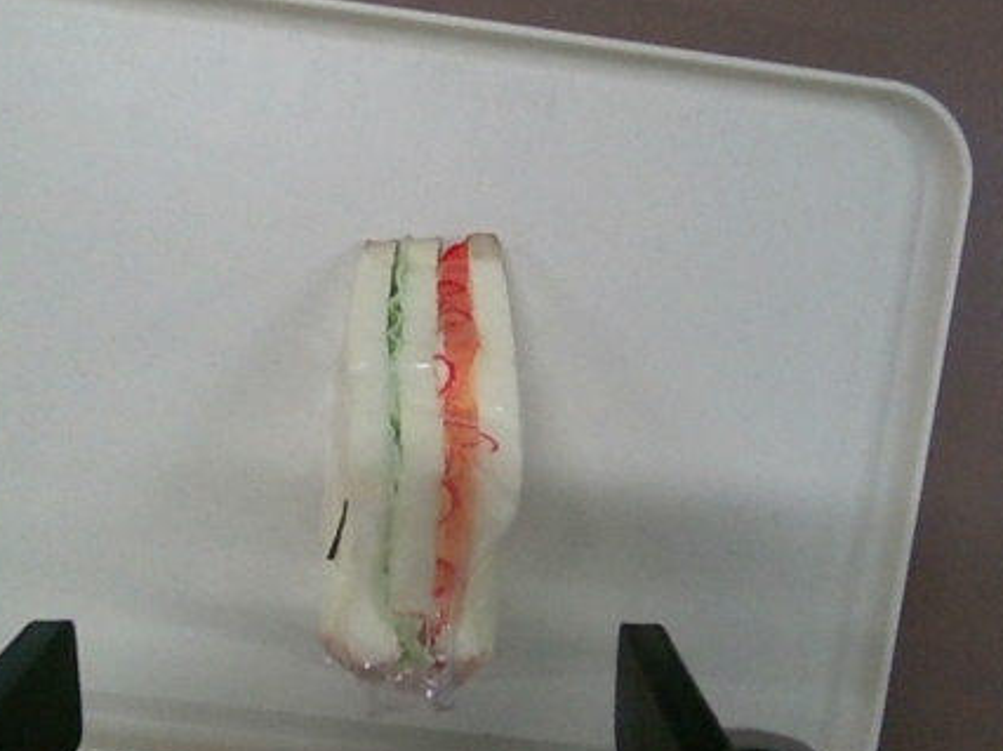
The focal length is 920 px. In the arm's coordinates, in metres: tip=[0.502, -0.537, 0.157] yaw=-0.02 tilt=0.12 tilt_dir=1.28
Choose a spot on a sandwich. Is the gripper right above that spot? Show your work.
Sandwich: pixel (422, 460)
Spot straight below the gripper: (367, 517)
Offset right in the picture ≈ 0.016 m
Offset up in the picture ≈ 0.016 m
Picture right, in the arm's axes = (cos(yaw), sin(yaw)) = (cos(-0.02), sin(-0.02)) = (1.000, -0.020)
Picture up, in the arm's axes = (-sin(yaw), cos(yaw)) = (0.020, 1.000)
Move = offset right · picture right + offset up · picture up = 0.016 · (1.000, -0.020) + 0.016 · (0.020, 1.000) = (0.016, 0.016) m
New position = tip + move = (0.502, -0.537) + (0.016, 0.016) = (0.518, -0.521) m
Length of the move = √(0.016² + 0.016²) = 0.023 m
Lined up (within 0.02 m)? 0.023 ≥ 0.02, so no
